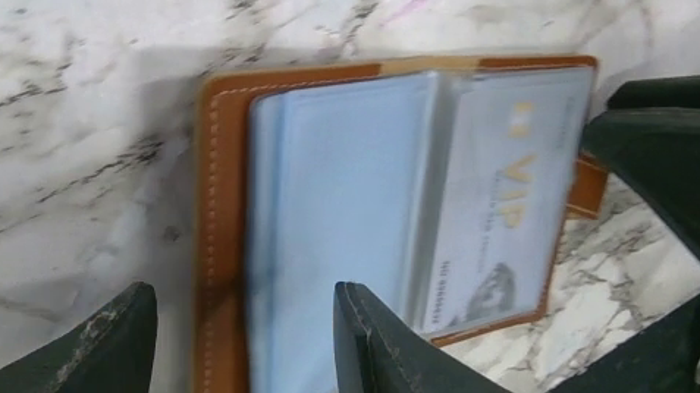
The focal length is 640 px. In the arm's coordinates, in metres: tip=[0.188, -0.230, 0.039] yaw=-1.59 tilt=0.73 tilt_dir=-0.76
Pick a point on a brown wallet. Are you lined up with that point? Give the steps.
Brown wallet: pixel (235, 87)
Spot straight below the gripper: (219, 272)
Offset right in the image ≈ 0.007 m
Offset up in the image ≈ 0.046 m
Image right, in the arm's axes = (cos(yaw), sin(yaw)) = (cos(-1.59), sin(-1.59)) = (-0.019, -1.000)
Image up, in the arm's axes = (-sin(yaw), cos(yaw)) = (1.000, -0.019)
Move = offset right × image right + offset up × image up = 0.007 × (-0.019, -1.000) + 0.046 × (1.000, -0.019) = (0.046, -0.008) m
Goal = tip + move = (0.188, -0.230) + (0.046, -0.008) = (0.234, -0.238) m
Distance to move = √(0.046² + (-0.008)²) = 0.047 m
Lined up (within 0.02 m)? 0.047 ≥ 0.02, so no
